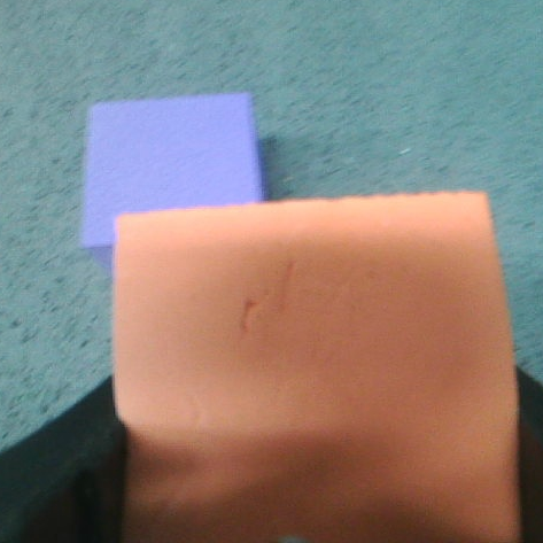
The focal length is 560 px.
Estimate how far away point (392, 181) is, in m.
0.267
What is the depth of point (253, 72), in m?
0.298
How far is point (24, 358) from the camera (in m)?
0.231
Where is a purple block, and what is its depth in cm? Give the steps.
Position in the image: (183, 152)
Endpoints: (86, 188), (261, 175)
Span in the image = √((261 - 86)² + (188 - 175)²) = 175 px
Actual span ≈ 6.1 cm
Depth = focal length · actual span / span in the image = 560 · 6.1 / 175 = 19.5 cm
